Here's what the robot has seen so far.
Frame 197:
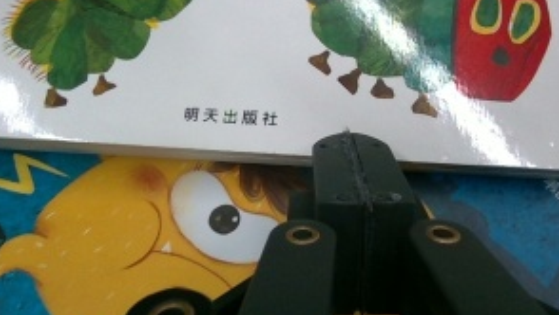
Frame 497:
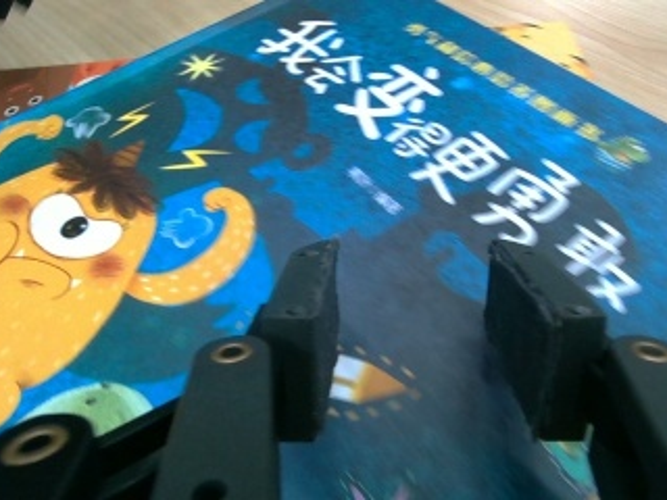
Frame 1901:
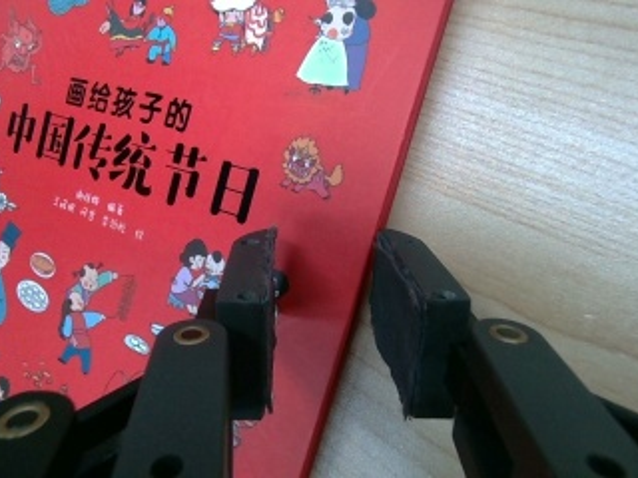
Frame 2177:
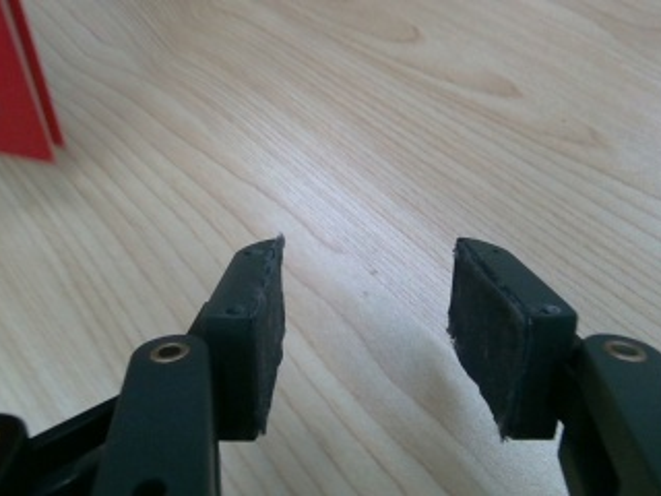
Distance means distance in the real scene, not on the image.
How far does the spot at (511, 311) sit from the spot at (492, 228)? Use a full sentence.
The actual distance between the spot at (492, 228) and the spot at (511, 311) is close to 8.3 cm.
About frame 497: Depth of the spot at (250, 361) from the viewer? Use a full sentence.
The range from the camera to the spot at (250, 361) is 6.7 cm.
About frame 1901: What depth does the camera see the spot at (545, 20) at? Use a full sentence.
The scene depth at the spot at (545, 20) is 10.4 cm.
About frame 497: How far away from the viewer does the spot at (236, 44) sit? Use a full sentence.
The picture puts the spot at (236, 44) at a depth of 19.3 cm.
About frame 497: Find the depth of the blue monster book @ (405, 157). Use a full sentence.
Measured from the camera, the blue monster book @ (405, 157) is 14.5 cm away.
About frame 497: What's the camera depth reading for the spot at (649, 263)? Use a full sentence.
The depth of the spot at (649, 263) is 11.2 cm.
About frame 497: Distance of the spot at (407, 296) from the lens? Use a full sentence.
Looking through the camera, the spot at (407, 296) is about 11.8 cm away.
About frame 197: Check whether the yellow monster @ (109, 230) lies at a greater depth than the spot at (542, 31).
yes
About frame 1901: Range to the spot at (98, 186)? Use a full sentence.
The spot at (98, 186) is at a depth of 13.2 cm.
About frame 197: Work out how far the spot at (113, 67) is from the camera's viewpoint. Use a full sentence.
In camera coordinates, the spot at (113, 67) has a depth of 10.3 cm.
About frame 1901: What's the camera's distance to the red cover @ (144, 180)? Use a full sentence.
The depth of the red cover @ (144, 180) is 12.4 cm.
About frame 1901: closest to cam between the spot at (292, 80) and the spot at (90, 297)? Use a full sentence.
Between the spot at (90, 297) and the spot at (292, 80), the nearer to the camera turns out to be the spot at (292, 80).
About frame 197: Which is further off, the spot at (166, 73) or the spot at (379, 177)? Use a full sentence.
For the spot at (166, 73) versus the spot at (379, 177), the deeper object is the spot at (166, 73).
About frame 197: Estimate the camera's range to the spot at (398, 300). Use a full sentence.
The z-distance from the camera to the spot at (398, 300) is 7.4 cm.
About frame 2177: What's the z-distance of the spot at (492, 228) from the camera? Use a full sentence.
The distance from the camera to the spot at (492, 228) is 15.0 cm.
